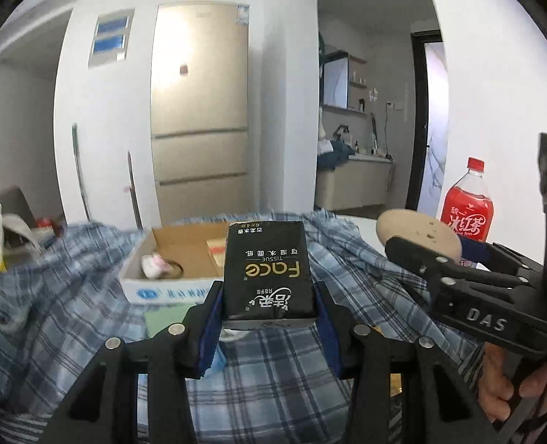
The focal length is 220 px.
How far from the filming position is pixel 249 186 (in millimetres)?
1261

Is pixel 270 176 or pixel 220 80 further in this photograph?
pixel 270 176

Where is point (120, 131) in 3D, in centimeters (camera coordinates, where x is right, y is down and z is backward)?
(-109.7, -66.3, -124.8)

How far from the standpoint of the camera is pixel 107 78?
3.399 feet

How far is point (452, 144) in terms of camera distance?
42.4 cm

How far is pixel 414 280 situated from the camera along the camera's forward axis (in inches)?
9.83

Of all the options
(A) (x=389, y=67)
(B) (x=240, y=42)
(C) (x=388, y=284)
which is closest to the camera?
(C) (x=388, y=284)

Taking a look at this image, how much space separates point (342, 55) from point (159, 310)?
7.661 feet

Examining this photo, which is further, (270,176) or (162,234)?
(270,176)

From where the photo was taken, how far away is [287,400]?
15.2 cm

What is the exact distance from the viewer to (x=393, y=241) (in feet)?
0.452

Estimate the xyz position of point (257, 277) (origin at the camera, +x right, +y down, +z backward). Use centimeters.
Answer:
(-0.8, 2.8, -11.2)

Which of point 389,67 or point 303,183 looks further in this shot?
point 389,67

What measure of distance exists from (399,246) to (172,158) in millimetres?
1151

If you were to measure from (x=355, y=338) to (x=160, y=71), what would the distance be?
4.177ft

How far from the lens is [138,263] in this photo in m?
0.299

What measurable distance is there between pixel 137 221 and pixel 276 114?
3.772 feet

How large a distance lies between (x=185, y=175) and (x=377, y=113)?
1951mm

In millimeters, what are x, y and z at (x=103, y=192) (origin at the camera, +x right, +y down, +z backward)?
(-1290, -234, -1334)

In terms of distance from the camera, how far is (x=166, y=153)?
1.025 metres

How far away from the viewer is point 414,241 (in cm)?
13.4

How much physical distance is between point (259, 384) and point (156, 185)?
1135 millimetres

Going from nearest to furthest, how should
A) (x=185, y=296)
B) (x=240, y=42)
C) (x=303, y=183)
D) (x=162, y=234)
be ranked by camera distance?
1. (x=185, y=296)
2. (x=162, y=234)
3. (x=240, y=42)
4. (x=303, y=183)
